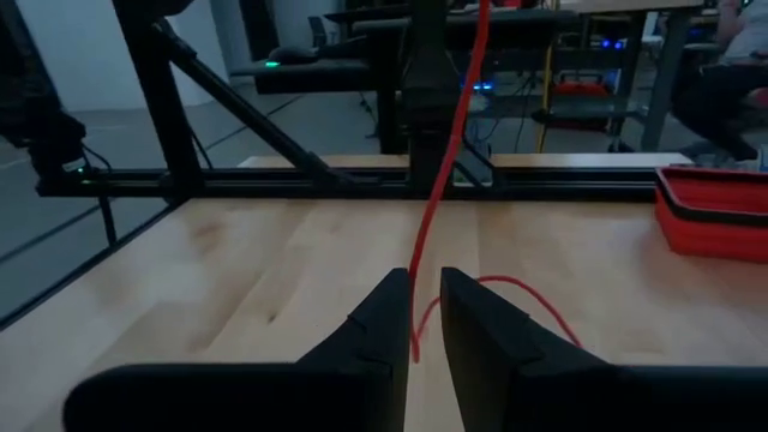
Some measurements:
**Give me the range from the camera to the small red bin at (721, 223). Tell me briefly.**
That's 34.1 cm.

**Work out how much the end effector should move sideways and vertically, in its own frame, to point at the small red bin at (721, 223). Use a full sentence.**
It's 28.5 cm to the right and 6.9 cm down in the gripper's frame.

